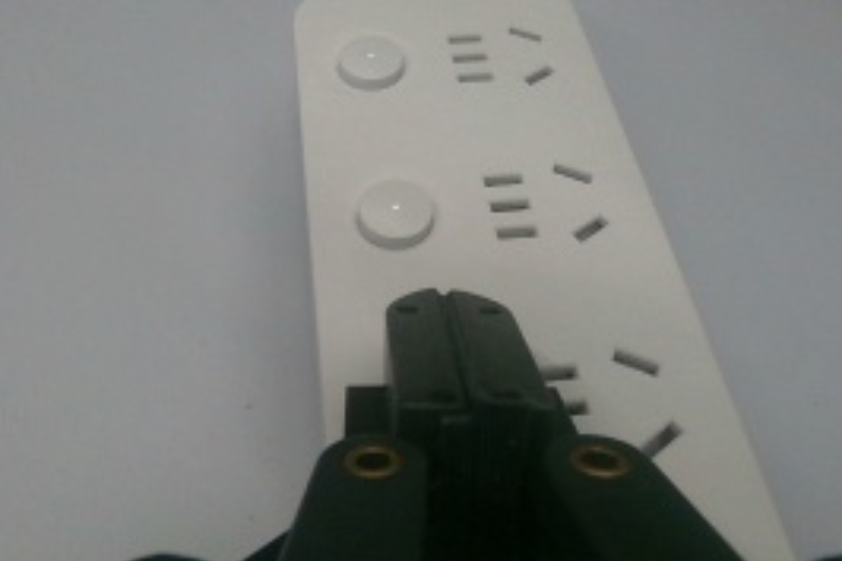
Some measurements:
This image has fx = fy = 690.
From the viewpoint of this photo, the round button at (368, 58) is 14.4 cm away.
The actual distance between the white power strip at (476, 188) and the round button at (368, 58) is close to 3.9 cm.
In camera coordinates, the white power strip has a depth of 13.0 cm.
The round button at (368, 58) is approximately 1.3 cm in width.
